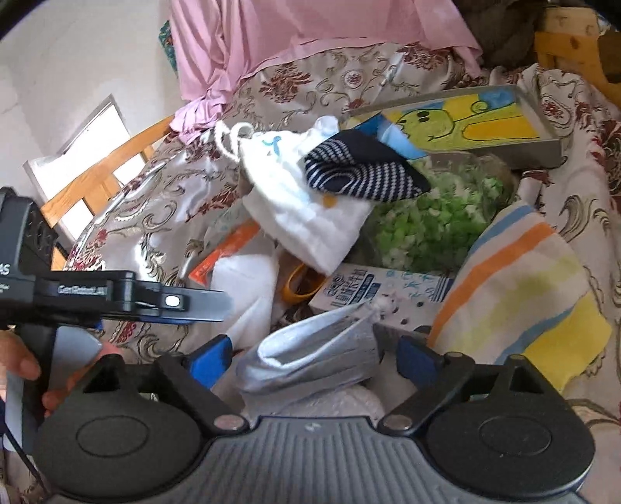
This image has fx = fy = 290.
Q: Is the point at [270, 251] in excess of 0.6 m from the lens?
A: no
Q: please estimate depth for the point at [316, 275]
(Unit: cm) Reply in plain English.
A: Looking through the camera, the point at [316, 275] is about 24.2 cm away.
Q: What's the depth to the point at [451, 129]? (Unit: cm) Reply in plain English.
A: The range from the camera to the point at [451, 129] is 38.0 cm.
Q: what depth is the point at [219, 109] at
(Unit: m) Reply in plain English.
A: The distance between the lens and the point at [219, 109] is 0.811 m.
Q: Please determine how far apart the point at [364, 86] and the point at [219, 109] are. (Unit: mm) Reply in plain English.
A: Measured in 3D, the distance from the point at [364, 86] to the point at [219, 109] is 518 mm.
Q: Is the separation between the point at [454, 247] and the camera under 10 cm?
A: no
